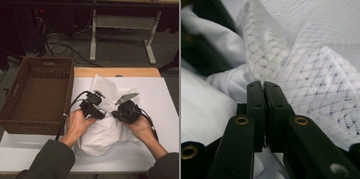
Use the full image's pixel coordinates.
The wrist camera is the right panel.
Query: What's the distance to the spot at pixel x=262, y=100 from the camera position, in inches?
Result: About 3.5 inches.
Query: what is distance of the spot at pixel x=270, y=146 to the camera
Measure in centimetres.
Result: About 8.5 centimetres.
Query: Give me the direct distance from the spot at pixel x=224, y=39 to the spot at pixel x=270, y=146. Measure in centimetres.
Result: About 13.5 centimetres.
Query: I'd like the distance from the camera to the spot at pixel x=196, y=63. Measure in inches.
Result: About 6.5 inches.
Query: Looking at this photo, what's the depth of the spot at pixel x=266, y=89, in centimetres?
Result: About 10.5 centimetres.
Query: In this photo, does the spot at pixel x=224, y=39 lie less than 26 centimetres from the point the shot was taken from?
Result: Yes.
